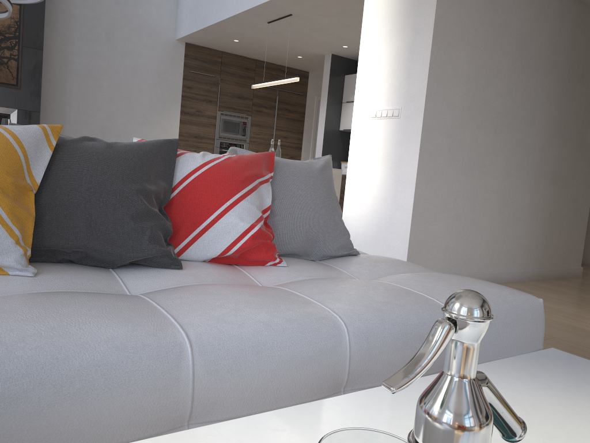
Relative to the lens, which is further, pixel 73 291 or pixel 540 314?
pixel 540 314

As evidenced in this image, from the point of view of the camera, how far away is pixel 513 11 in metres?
3.98

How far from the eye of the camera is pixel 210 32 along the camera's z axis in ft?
22.1

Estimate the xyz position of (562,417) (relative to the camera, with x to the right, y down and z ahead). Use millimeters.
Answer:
(384, 280, 732)

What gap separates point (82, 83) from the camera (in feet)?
22.0

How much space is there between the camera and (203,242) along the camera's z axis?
65.9 inches

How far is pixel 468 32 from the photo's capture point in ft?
12.2

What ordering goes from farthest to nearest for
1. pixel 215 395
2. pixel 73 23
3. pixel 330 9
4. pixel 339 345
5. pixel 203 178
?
pixel 73 23
pixel 330 9
pixel 203 178
pixel 339 345
pixel 215 395

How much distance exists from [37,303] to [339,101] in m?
6.79

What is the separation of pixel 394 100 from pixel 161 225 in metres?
2.66

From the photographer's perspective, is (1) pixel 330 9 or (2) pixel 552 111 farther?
(1) pixel 330 9

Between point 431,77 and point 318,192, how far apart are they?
1.95 m

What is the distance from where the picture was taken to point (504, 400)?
0.81 ft

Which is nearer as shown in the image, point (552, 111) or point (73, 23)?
point (552, 111)

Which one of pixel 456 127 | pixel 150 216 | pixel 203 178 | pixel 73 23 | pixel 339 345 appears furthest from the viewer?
pixel 73 23

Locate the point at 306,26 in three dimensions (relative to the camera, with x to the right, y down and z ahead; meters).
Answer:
(0.13, -2.31, 6.08)

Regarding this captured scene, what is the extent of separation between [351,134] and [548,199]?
1.96m

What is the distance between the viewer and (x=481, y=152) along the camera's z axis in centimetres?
398

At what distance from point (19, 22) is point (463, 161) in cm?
527

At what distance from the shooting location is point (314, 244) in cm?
201

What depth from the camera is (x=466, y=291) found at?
0.23 metres

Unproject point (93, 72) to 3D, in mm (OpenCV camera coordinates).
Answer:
(-2670, -1967, 6775)

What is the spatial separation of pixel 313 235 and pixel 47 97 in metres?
5.78
